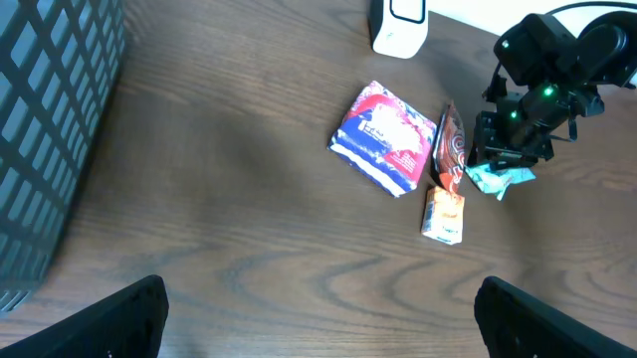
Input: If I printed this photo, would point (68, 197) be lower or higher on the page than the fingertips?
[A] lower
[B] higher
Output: [B]
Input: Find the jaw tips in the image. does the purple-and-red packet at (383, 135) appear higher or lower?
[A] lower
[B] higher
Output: [B]
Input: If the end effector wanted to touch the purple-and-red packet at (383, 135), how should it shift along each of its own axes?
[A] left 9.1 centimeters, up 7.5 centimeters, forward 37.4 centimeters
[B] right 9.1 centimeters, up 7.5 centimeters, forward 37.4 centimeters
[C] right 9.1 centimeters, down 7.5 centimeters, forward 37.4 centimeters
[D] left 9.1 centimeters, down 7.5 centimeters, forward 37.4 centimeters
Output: [C]
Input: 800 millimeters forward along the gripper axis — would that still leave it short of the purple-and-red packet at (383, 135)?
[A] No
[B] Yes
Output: [A]
